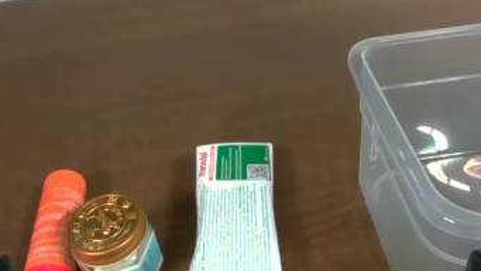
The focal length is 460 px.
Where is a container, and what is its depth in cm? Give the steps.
Location: (116, 249)
Edge pixels: (81, 267), (151, 228)
Size in the image = sqrt((151 - 81)^2 + (267 - 228)^2) = 80 px
Actual size ≈ 4.0 cm
Distance from the camera = focal length * actual size / size in the image = 460 * 4.0 / 80 = 23.0 cm
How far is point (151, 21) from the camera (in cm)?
50.8
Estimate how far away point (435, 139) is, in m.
0.308
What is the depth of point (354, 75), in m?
0.246
